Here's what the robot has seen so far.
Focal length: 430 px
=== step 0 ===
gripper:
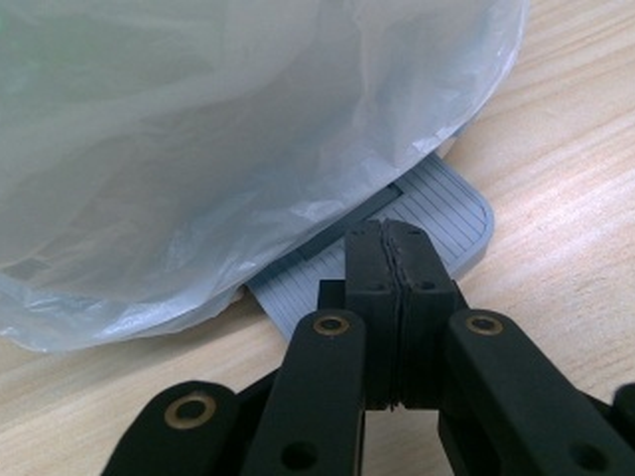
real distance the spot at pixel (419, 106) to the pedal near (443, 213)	3 cm
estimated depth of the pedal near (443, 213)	12 cm
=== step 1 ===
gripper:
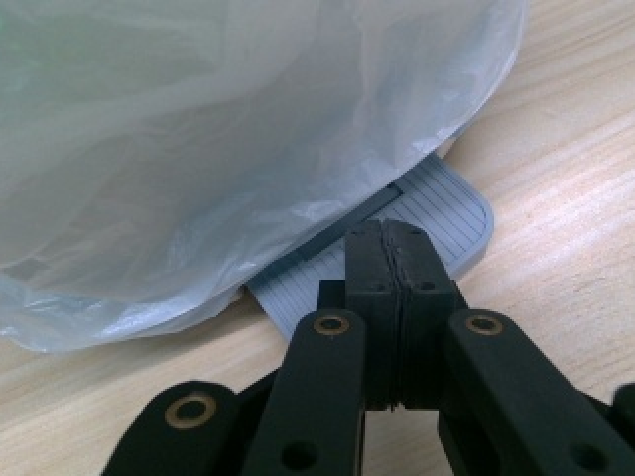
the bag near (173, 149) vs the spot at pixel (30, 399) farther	The spot at pixel (30, 399)
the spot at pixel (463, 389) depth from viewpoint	6 cm
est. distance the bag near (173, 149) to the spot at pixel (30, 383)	11 cm
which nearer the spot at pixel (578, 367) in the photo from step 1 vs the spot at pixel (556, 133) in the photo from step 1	The spot at pixel (578, 367) in the photo from step 1
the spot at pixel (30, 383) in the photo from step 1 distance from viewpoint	14 cm
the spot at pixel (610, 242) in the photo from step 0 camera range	11 cm
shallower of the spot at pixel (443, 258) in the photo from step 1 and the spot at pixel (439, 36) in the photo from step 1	The spot at pixel (439, 36) in the photo from step 1
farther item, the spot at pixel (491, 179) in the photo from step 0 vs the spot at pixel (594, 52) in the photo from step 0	The spot at pixel (594, 52) in the photo from step 0
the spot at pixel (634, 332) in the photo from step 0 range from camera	10 cm
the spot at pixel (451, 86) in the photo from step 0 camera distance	10 cm
